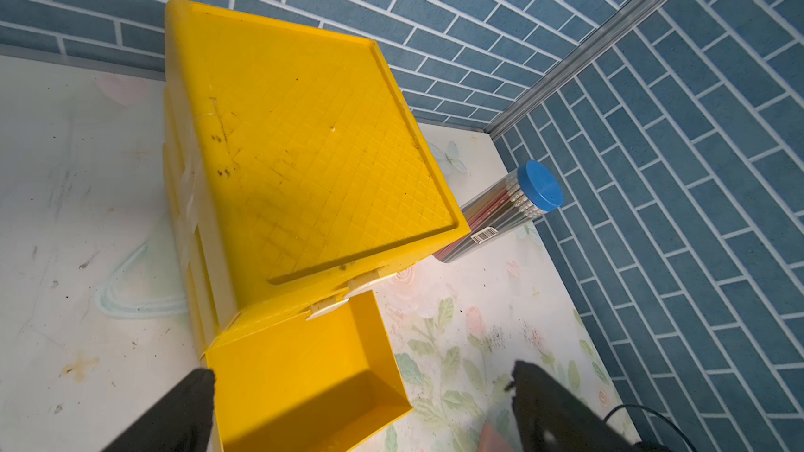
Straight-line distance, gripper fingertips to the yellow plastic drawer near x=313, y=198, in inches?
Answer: It's 4.6 inches.
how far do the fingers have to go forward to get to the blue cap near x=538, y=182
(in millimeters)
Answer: Approximately 299 millimeters.
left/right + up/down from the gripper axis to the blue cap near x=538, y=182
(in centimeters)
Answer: Shift 22.5 centimeters right and 8.0 centimeters down.
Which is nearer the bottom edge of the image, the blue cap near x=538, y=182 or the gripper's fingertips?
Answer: The gripper's fingertips are closer to the bottom edge than the blue cap near x=538, y=182.
